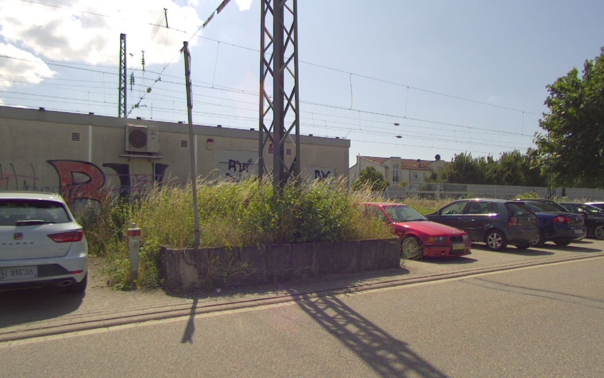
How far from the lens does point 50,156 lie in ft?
34.9

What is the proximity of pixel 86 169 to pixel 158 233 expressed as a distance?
5.39 metres

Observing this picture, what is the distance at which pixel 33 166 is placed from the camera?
34.1ft

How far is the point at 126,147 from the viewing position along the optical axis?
36.7 ft

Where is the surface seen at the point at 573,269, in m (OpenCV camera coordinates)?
(5.80, 1.66, 9.08)

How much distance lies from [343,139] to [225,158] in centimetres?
490

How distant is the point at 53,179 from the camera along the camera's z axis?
34.9 feet

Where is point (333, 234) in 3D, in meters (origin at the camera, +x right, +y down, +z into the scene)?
(0.58, 0.82, 7.79)

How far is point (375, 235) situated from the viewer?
26.7ft

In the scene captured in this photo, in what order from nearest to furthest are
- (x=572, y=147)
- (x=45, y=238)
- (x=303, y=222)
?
1. (x=45, y=238)
2. (x=303, y=222)
3. (x=572, y=147)

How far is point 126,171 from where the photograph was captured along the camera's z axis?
38.0 ft

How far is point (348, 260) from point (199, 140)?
23.3 feet

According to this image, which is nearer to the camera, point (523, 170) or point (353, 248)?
point (353, 248)

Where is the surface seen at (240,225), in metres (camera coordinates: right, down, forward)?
(-1.04, 0.58, 6.83)

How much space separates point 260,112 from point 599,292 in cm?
675

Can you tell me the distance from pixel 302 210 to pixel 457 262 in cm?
411

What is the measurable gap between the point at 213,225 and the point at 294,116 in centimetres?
295

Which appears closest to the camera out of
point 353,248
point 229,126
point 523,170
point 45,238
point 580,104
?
point 45,238

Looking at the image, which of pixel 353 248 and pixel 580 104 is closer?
pixel 353 248

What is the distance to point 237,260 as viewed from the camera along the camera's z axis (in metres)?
6.41

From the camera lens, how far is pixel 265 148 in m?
14.1

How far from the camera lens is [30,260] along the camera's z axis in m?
4.77

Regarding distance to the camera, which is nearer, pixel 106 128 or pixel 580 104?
pixel 106 128
